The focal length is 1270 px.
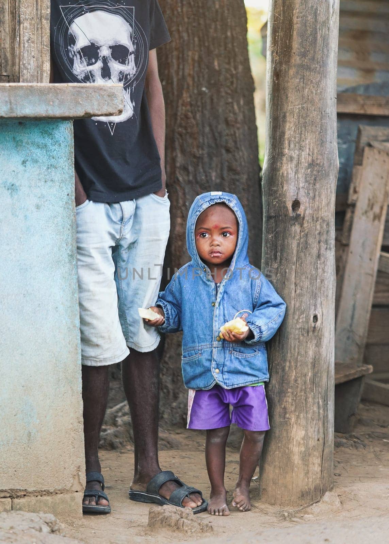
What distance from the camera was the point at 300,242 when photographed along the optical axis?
5.84 m

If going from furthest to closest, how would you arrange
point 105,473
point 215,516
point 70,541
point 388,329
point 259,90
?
1. point 259,90
2. point 388,329
3. point 105,473
4. point 215,516
5. point 70,541

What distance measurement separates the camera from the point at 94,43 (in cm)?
557

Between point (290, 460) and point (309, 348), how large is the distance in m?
0.53

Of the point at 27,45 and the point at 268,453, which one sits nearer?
the point at 27,45

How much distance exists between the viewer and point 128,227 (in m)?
5.75

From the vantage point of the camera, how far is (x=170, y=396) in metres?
8.40

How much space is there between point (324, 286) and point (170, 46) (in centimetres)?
294

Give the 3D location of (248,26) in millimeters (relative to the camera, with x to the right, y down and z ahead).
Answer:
(728, -3287, 16984)

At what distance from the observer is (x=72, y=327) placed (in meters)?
5.20

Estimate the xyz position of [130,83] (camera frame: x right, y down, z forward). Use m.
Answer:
(-0.29, -0.86, 5.78)

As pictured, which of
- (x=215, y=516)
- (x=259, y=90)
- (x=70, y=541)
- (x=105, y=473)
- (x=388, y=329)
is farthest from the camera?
(x=259, y=90)

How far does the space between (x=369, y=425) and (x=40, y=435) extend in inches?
180

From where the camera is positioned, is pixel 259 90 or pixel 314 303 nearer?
pixel 314 303

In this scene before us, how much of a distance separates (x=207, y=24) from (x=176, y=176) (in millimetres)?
1034

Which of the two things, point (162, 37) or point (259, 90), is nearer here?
point (162, 37)

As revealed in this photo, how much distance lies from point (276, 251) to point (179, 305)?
0.56 metres

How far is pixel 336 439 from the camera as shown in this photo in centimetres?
840

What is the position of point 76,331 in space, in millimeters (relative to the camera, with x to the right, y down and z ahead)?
(-485, 244, 5219)

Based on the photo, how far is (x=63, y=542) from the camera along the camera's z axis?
448 cm

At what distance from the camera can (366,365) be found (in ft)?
30.1

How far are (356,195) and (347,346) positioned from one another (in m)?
1.21

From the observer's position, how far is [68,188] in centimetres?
512
